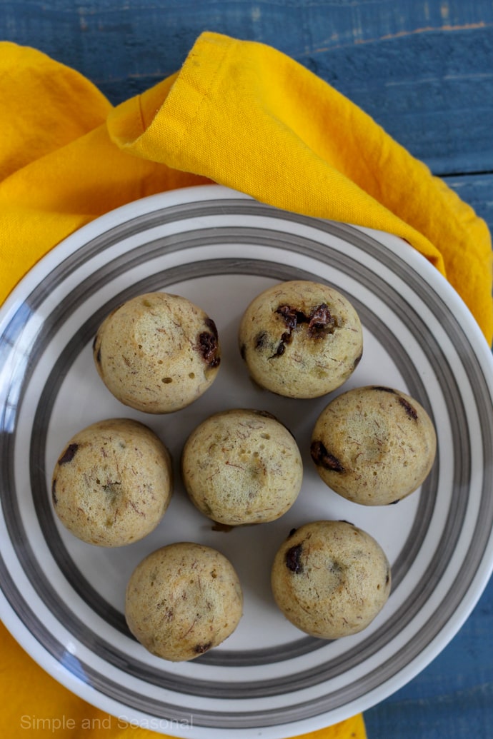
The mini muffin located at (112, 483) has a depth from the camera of 31 centimeters.
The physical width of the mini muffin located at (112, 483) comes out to 5 centimeters.
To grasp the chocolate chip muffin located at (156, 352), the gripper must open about 5 centimeters.
